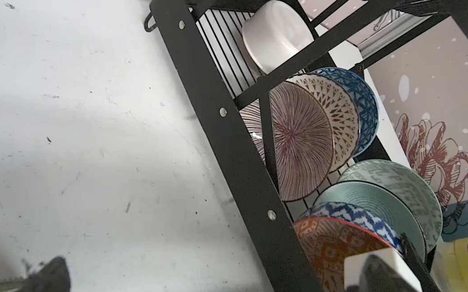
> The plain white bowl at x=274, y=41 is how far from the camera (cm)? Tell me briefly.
It's roughly 39.4 cm from the lens.
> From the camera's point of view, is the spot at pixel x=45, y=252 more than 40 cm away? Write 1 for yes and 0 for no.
0
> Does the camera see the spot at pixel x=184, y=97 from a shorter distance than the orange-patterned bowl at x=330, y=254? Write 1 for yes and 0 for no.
0
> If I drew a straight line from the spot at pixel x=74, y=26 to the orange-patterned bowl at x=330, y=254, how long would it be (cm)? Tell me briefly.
Around 30.4 cm.
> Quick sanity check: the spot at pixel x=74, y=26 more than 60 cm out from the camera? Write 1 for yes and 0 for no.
0
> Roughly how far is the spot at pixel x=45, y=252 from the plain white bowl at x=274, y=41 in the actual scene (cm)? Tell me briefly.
The distance is about 32.8 cm.
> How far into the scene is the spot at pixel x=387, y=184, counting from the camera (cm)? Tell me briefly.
It's about 35.2 cm away.
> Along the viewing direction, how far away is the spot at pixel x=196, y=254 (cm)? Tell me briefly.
Maybe 28.2 cm.
